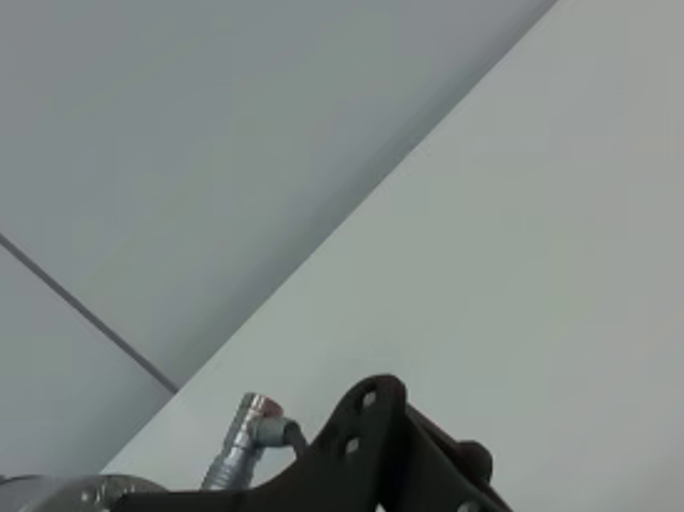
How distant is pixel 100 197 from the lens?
77.6cm

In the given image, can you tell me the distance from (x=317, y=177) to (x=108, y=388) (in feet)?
0.53

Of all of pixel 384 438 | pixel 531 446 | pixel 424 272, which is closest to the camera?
pixel 384 438

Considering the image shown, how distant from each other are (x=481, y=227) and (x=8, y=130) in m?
0.24

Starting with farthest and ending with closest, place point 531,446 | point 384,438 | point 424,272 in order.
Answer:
point 424,272 > point 531,446 > point 384,438

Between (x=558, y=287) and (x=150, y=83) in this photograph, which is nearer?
(x=558, y=287)

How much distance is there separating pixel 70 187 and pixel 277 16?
14.0 centimetres

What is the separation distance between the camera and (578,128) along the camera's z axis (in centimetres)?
72.0

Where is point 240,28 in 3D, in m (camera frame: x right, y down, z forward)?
(-0.053, -0.118, 0.778)

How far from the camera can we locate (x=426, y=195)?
0.77 metres

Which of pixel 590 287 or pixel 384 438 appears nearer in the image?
pixel 384 438

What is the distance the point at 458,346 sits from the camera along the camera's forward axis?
2.169 ft

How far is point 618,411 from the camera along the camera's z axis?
0.57 metres

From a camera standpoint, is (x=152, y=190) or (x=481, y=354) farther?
(x=152, y=190)

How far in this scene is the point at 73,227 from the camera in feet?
2.54

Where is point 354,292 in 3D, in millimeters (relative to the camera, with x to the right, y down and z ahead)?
(6, 18, 752)

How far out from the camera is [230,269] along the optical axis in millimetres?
819

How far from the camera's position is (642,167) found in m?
0.66

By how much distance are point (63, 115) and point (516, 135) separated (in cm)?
22.7

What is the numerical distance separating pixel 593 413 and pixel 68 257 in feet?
1.04

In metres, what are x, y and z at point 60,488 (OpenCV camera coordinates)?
(-0.053, 0.044, 0.284)

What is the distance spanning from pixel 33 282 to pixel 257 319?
0.12m

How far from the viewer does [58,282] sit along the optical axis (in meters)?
0.78
